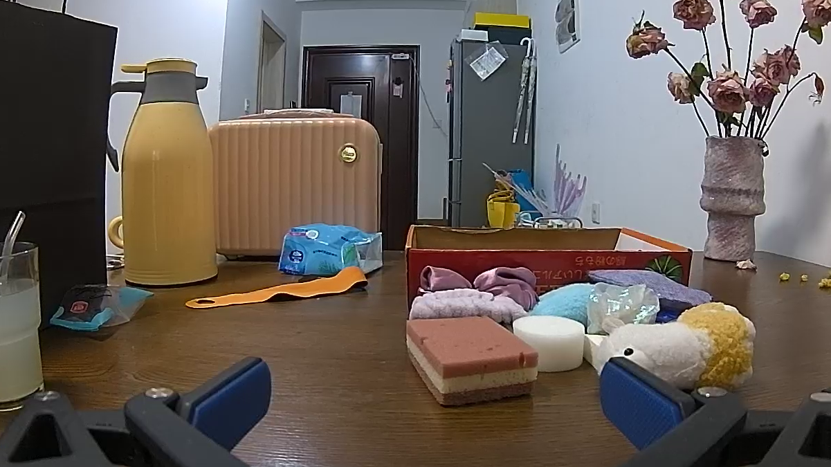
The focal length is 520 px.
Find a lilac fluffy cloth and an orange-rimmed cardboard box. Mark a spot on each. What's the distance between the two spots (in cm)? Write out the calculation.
Lilac fluffy cloth: at (452, 302), depth ≈ 44.0 cm
Orange-rimmed cardboard box: at (560, 255), depth ≈ 53.8 cm
Offset in the image plane ≈ 12.3 cm
Depth offset = 53.8 - 44.0 = 9.8 cm
Straight-line distance = √(offset in the image plane² + depth offset²) = √(12.3² + 9.8²) = 15.7 cm
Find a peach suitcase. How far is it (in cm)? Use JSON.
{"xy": [284, 168], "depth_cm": 81.0}
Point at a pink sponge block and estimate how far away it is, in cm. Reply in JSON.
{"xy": [468, 361], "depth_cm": 32.7}
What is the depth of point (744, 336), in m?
0.313
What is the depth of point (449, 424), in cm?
30.3
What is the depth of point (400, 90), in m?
5.072
